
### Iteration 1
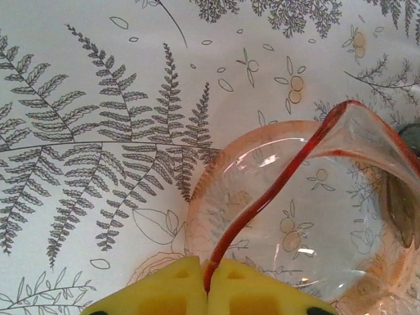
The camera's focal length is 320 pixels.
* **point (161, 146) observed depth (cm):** 15

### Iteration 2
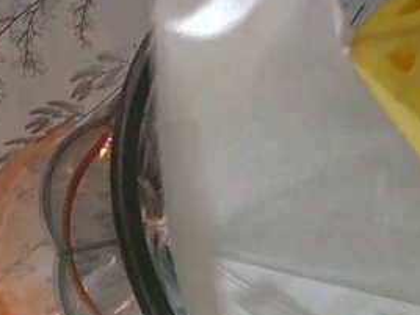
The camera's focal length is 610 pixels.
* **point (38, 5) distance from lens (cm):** 28

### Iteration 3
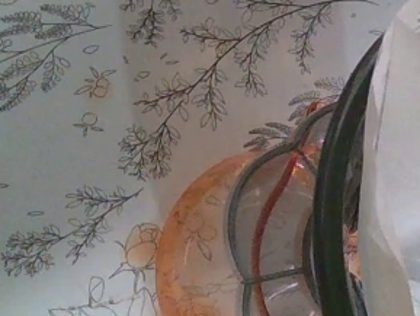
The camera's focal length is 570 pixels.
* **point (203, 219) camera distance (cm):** 25
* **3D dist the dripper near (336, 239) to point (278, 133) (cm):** 18
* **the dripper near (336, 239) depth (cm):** 9
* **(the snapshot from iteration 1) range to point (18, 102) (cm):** 13

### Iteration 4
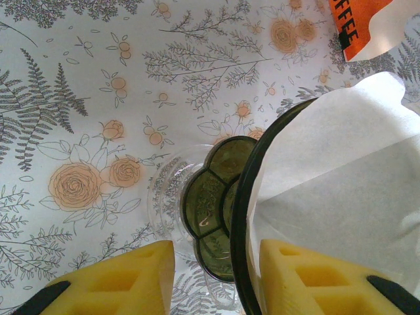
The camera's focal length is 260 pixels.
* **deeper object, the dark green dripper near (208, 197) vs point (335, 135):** dark green dripper near (208, 197)
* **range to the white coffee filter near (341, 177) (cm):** 13
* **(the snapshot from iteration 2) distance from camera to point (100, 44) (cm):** 29
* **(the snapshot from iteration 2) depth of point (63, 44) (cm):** 28
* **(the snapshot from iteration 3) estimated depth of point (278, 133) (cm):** 27
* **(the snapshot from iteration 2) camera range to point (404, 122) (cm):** 11
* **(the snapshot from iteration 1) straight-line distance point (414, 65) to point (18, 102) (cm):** 26
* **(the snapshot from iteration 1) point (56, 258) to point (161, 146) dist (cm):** 7
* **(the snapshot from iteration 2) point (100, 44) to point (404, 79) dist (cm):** 20
